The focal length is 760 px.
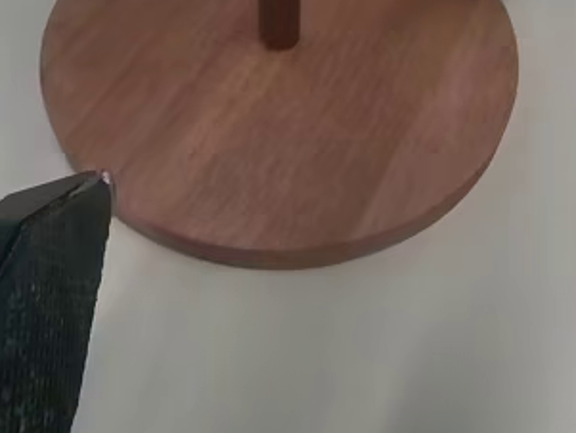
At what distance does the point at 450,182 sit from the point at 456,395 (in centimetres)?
5.4

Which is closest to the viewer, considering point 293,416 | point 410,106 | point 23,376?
point 23,376

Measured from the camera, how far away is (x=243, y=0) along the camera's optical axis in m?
0.228

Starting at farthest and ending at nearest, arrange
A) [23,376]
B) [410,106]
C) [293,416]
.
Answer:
[410,106] → [293,416] → [23,376]

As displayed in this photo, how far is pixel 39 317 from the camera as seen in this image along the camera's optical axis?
78 millimetres

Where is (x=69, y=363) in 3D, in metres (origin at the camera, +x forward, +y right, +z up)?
(0.088, -0.025, -0.016)

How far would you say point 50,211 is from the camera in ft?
0.273

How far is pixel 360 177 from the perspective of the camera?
0.654 feet

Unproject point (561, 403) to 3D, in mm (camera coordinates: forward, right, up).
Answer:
(179, 64, -43)

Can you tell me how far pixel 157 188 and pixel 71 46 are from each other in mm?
56

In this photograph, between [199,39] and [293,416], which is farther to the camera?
[199,39]

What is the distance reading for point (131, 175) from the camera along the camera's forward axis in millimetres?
200

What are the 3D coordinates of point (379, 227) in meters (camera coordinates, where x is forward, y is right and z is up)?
(0.193, 0.023, -0.002)

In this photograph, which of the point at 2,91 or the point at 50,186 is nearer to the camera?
the point at 50,186

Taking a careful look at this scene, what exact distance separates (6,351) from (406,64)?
0.168 metres

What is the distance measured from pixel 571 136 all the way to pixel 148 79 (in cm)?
12.3

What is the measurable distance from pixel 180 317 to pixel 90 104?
2.59 inches

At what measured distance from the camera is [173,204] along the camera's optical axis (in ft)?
0.641

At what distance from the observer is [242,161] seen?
7.92 inches

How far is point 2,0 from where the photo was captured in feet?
0.779

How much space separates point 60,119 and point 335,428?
0.109 meters

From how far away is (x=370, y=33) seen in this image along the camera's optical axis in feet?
0.729
